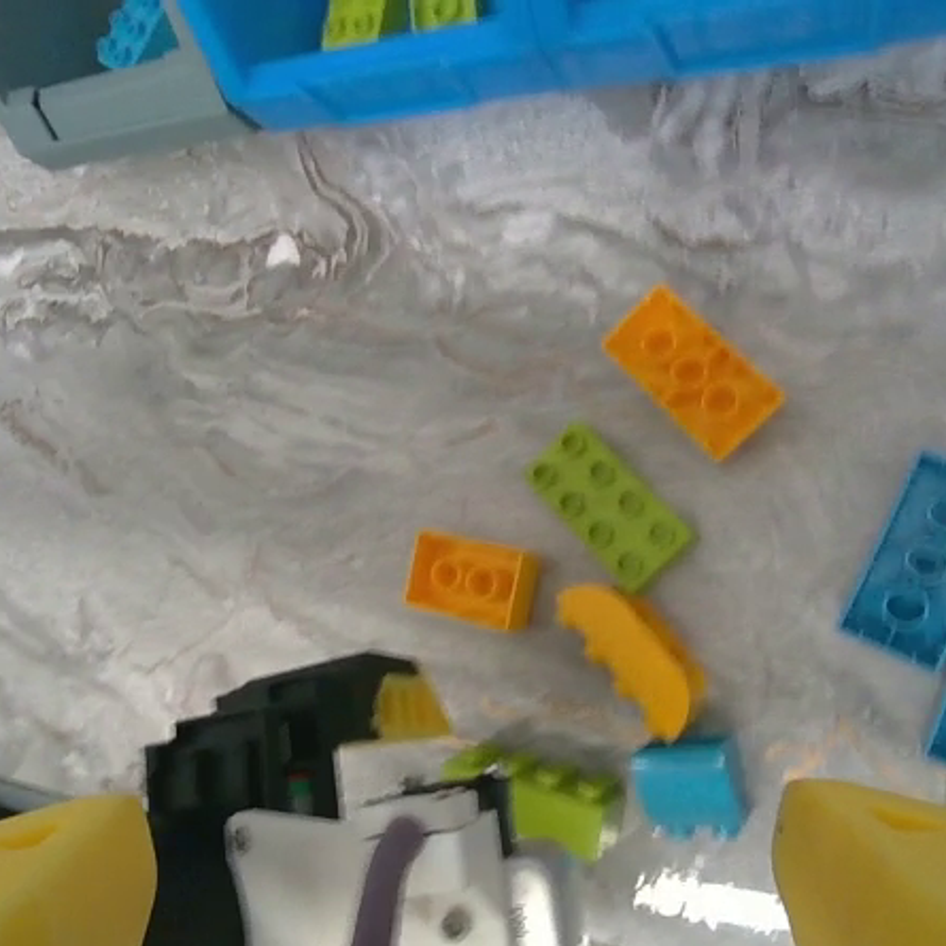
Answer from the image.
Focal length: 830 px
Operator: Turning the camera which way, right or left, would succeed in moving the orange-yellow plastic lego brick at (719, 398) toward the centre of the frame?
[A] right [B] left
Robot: A
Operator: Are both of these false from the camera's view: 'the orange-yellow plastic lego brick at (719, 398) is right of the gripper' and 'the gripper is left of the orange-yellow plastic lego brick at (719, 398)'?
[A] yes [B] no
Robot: B
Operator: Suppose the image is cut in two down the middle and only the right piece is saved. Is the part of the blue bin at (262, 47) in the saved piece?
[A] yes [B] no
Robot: B
